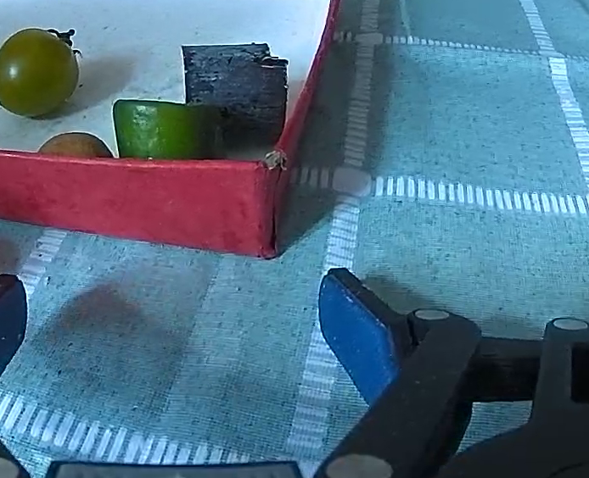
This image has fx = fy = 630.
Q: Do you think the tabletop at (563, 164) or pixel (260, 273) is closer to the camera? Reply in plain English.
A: Weighing the tabletop at (563, 164) against pixel (260, 273) for camera distance, the nearer is pixel (260, 273).
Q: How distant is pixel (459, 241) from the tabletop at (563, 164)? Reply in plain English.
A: The Euclidean distance from the tabletop at (563, 164) to pixel (459, 241) measures 6.1 cm.
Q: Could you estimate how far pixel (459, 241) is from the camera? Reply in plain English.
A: In this image, the depth of pixel (459, 241) is roughly 19.2 cm.
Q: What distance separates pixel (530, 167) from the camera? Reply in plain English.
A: The z-distance from the camera to pixel (530, 167) is 21.8 cm.
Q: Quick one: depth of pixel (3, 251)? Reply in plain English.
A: From the look of it, pixel (3, 251) is 18.4 cm from the camera.
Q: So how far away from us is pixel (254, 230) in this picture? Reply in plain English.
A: Along the camera's viewing axis, pixel (254, 230) is 17.7 cm out.
